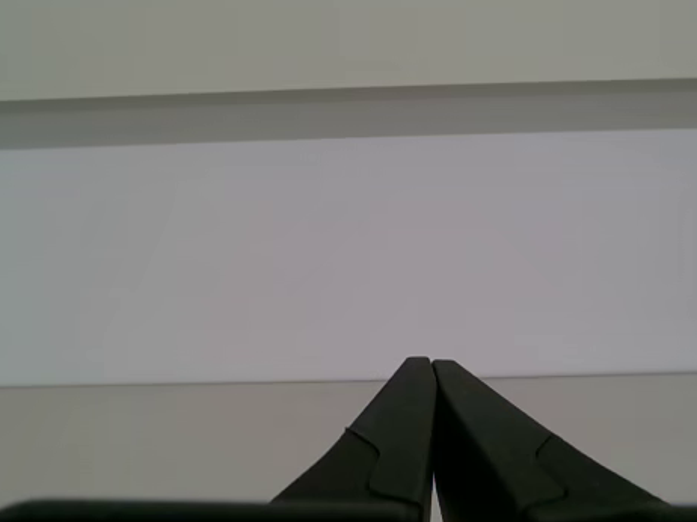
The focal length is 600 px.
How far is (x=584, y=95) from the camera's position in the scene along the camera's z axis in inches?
16.47

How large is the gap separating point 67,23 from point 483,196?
30.5 cm

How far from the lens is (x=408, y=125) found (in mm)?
433

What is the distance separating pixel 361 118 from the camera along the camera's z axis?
0.43m

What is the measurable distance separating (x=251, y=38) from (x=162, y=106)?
0.10m

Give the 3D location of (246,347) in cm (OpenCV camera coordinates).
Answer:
(-8.5, 7.3, 49.9)

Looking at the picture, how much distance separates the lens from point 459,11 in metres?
0.37

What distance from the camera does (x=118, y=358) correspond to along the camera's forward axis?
509 mm

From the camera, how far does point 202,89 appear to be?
15.37 inches

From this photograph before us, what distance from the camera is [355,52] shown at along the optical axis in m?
0.38

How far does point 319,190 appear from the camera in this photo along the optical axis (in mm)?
453

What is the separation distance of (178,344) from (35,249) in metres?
0.14

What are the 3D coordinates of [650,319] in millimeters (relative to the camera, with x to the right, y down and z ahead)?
(245, 47, 470)

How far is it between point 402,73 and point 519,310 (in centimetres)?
21.3

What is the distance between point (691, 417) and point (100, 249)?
47.7 cm

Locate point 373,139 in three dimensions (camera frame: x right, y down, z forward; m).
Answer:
(0.018, -0.089, 0.438)

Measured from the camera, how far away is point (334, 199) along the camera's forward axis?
45.5cm

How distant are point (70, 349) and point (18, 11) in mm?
269
